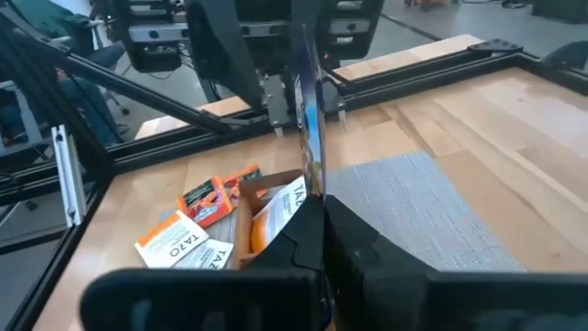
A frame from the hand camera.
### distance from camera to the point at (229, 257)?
Maybe 31.6 centimetres.

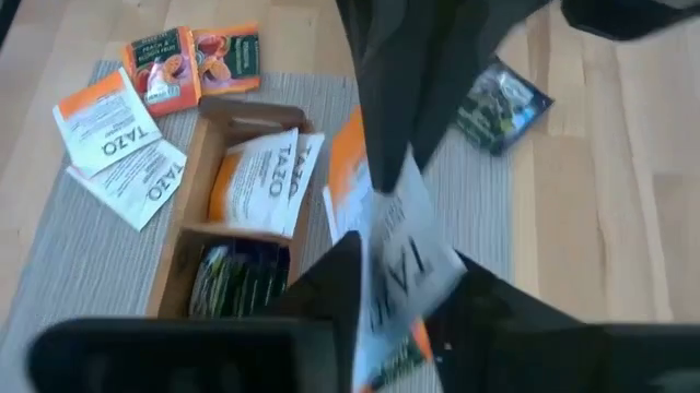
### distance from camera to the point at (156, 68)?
Maybe 29.1 centimetres.

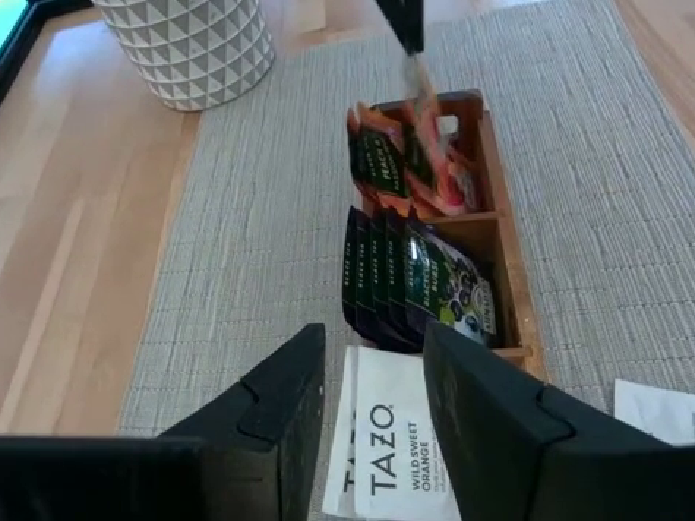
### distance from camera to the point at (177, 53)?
Maybe 38.7 centimetres.

